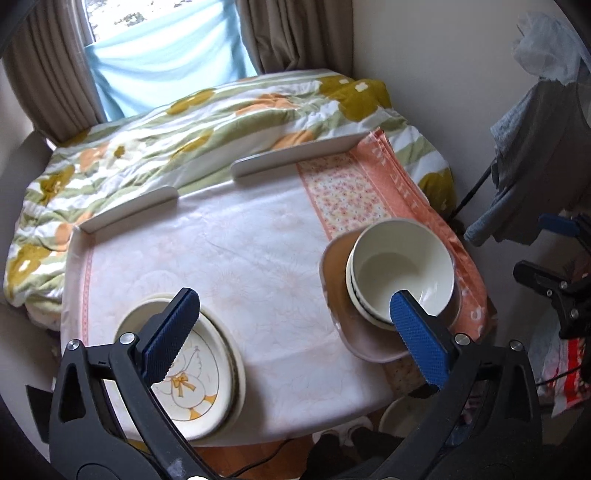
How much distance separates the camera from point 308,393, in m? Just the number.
0.205
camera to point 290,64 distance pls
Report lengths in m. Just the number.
1.091
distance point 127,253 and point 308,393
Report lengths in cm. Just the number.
35.6
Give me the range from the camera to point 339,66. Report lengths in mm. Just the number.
1098
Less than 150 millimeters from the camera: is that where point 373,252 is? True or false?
false
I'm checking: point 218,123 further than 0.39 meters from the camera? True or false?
true
